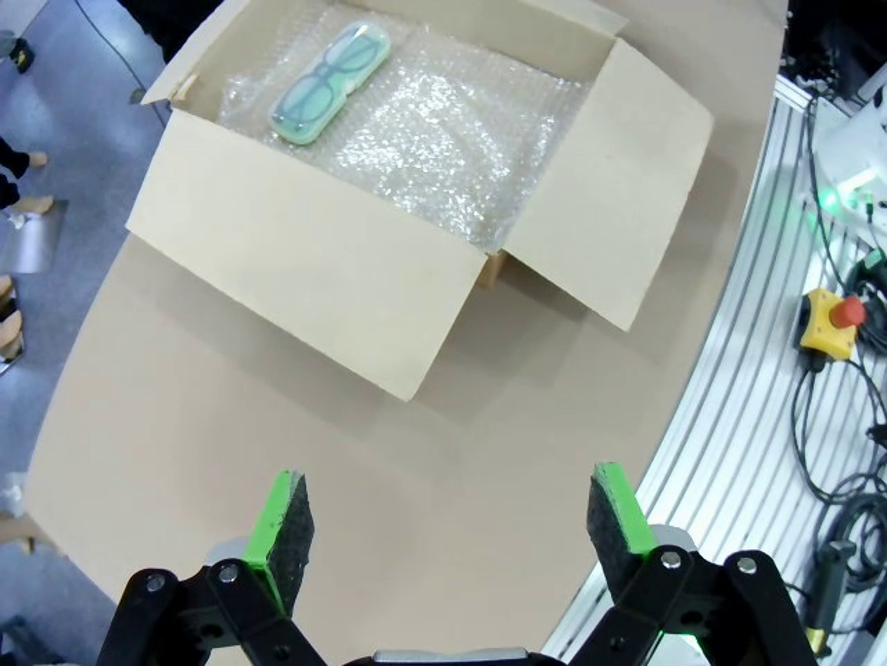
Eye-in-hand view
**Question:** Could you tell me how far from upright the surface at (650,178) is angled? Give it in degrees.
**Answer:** 73

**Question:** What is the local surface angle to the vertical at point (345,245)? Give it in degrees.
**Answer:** 74

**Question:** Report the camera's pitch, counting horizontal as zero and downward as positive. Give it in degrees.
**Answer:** 80

